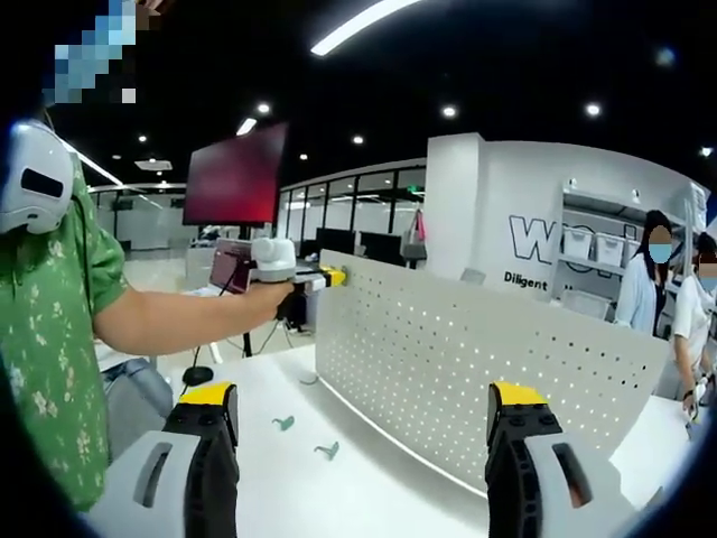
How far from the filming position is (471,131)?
238.4 centimetres

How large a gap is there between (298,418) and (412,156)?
4.080 metres

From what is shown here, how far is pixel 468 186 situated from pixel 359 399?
253.5 cm

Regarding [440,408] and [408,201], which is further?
[408,201]

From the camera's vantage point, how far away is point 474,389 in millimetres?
298

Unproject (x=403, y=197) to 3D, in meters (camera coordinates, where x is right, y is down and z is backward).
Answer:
(0.724, -1.384, -3.896)

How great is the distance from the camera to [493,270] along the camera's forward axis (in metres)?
2.411

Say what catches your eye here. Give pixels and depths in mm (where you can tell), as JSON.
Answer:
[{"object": "plate", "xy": [471, 359], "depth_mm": 305}, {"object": "white table", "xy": [370, 493]}, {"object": "red screen", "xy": [235, 174], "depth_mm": 701}]

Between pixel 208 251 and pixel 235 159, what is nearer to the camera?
pixel 235 159

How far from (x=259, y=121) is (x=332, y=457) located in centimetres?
382.6

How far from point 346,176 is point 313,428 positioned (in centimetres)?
521.2

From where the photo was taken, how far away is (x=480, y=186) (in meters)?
2.304

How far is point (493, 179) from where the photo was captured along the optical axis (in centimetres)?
231.2

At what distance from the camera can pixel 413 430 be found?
0.385m

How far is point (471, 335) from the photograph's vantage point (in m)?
0.306

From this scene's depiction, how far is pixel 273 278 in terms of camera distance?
37.7cm

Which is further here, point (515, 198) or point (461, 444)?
point (515, 198)

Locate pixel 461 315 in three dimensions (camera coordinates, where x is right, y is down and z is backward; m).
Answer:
(0.143, 0.054, -0.318)
